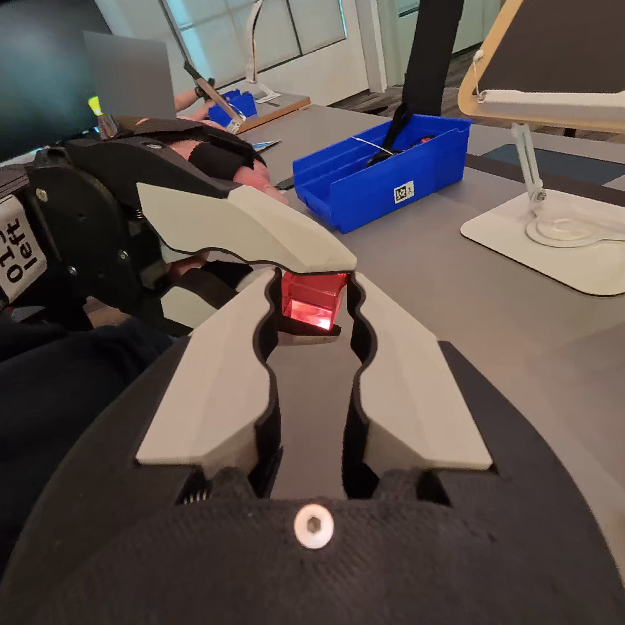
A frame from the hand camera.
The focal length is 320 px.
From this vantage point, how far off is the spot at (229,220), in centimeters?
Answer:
12.4 centimeters
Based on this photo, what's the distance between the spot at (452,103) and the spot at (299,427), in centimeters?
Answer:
409.2 centimeters
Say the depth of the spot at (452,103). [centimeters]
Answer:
334.5 centimeters
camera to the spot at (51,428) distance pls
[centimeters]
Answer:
26.0 centimeters
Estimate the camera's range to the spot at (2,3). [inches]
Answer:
99.0 inches
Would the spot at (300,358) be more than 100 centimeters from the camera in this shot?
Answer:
No
